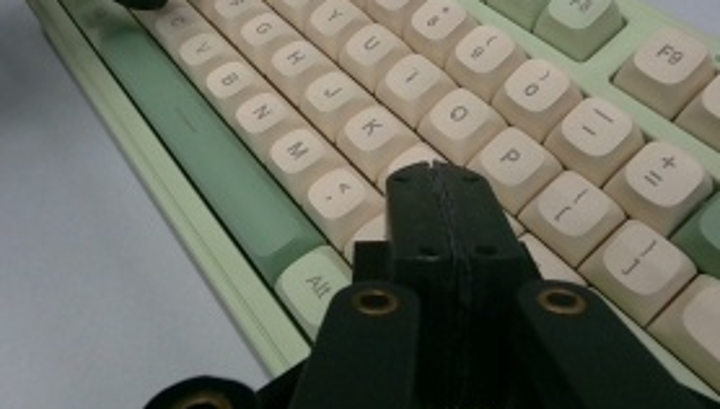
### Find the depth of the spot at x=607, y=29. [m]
Approx. 0.149 m.

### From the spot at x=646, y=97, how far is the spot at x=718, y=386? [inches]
Approx. 2.7 in.

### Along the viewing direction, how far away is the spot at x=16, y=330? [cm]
Approx. 17.9 cm.

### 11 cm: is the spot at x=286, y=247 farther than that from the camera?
Yes.

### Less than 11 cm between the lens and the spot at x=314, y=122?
No.

